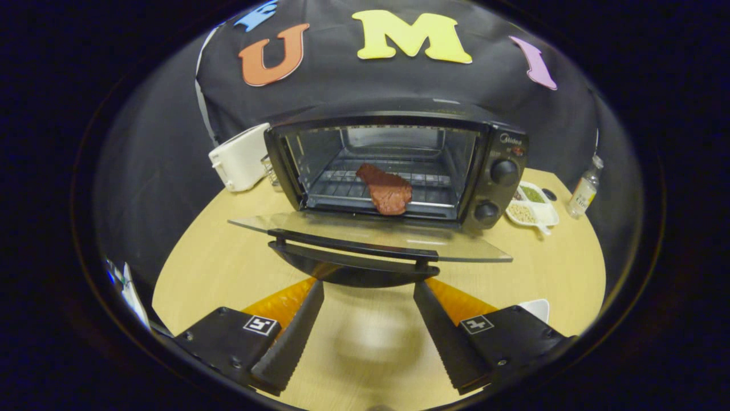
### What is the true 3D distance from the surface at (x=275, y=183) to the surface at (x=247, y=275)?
About 28 cm, straight-line.

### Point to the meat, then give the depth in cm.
(x=388, y=191), 27 cm

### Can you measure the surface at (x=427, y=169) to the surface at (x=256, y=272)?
Approximately 39 cm.

